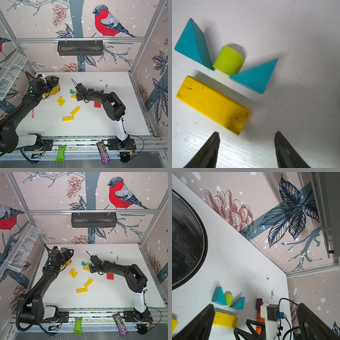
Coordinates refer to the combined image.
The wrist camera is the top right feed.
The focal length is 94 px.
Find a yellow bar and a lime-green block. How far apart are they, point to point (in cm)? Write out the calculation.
Yellow bar: pixel (214, 104), depth ≈ 11.4 cm
Lime-green block: pixel (229, 60), depth ≈ 11.6 cm
Offset across the image ≈ 5.4 cm
Depth offset = 11.6 - 11.4 = 0.2 cm
Total distance = sqrt(offset across the image^2 + depth offset^2) = sqrt(5.4^2 + 0.2^2) = 5.4 cm
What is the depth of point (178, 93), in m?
0.117
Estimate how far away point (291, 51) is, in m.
0.130
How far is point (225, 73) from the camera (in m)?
0.118
